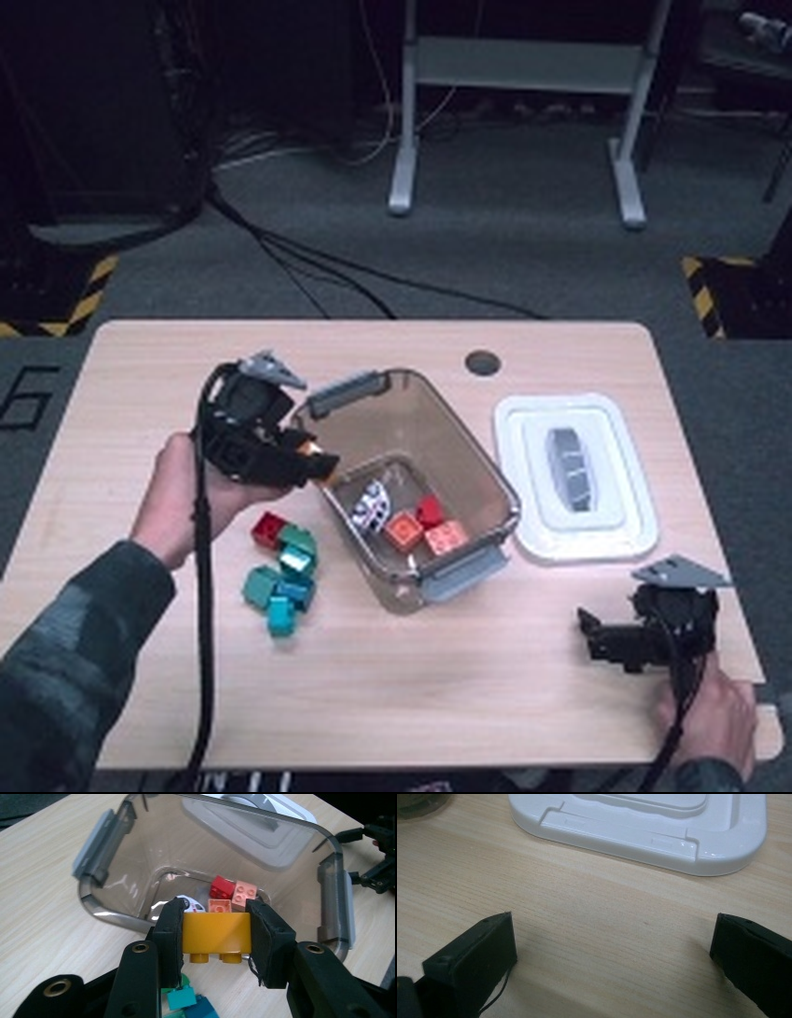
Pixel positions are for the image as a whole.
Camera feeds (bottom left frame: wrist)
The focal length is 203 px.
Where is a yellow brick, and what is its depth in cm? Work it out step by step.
Pixel: (216, 932)
Endpoints: (216, 913), (216, 952)
Size in pixels = 952 - 913 = 39 px
Physical size ~ 1.9 cm
Depth = focal length * physical size / size in pixels = 203 * 1.9 / 39 = 9.9 cm
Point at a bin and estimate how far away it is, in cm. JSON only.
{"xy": [116, 916], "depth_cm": 16.4}
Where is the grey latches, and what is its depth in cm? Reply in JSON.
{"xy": [91, 845], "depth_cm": 20.4}
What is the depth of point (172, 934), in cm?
7.6
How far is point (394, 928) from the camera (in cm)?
32.6
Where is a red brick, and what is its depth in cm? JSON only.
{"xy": [221, 887], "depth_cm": 29.3}
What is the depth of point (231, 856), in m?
0.294
